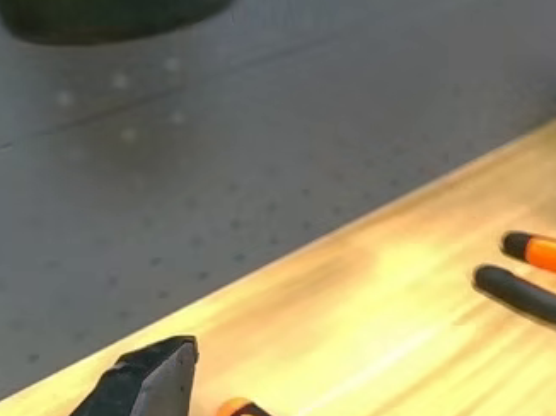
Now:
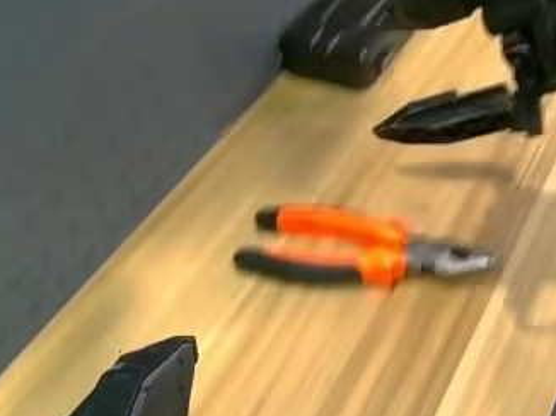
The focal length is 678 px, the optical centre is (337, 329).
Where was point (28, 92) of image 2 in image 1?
[358, 31]
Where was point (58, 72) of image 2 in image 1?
[390, 24]
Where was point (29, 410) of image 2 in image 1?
[235, 332]
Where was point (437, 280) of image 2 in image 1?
out of view
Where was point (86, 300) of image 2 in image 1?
[318, 254]
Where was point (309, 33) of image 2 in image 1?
out of view
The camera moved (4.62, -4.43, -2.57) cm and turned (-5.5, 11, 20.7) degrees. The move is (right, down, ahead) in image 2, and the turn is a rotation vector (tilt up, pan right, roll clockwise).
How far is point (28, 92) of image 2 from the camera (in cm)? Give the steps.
Same point in image 1: (358, 31)
Lens distortion: small
With the camera's turn undone = (358, 31) rotated by (5.5, -11, -20.7) degrees = (99, -22)
Disparity in y = -22 - 92 = -114 px
Pixels from centre = -22 - 329 = -351 px
Depth = (focal length × move down - pixels from centre × move ahead) / disparity = (678 × (-4.43) - (-351) × (-2.57)) / (-114) = (-3003.54 - 902.07) / (-114) = -3905.61 / (-114) = 34.3 cm
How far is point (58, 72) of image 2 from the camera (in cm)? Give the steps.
Same point in image 1: (390, 24)
Lens distortion: small
With the camera's turn undone = (390, 24) rotated by (5.5, -11, -20.7) degrees = (130, -39)
Disparity in y = -39 - 72 = -111 px
Pixels from centre = -39 - 329 = -368 px
Depth = (focal length × move down - pixels from centre × move ahead) / disparity = (678 × (-4.43) - (-368) × (-2.57)) / (-111) = (-3003.54 - 945.76) / (-111) = -3949.3 / (-111) = 35.6 cm
